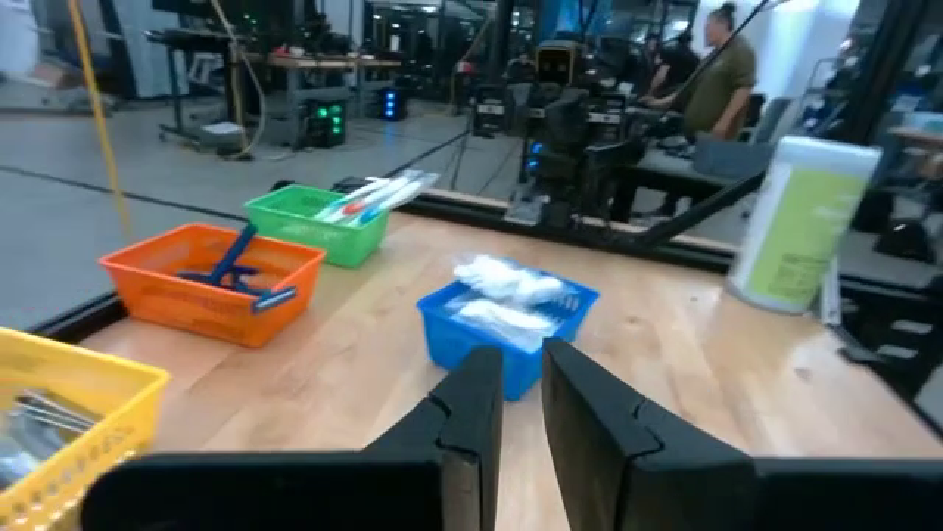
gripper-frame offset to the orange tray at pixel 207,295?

8.8 inches left, 3.6 inches down, 9.7 inches forward

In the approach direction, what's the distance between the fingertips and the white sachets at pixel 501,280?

roughly 11.0 inches

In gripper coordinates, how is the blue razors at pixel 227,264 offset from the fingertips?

9.5 inches left, 3.6 inches down, 12.6 inches forward

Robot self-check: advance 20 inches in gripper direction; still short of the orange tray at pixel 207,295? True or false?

false

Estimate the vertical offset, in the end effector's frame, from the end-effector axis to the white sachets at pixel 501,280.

3.6 inches down

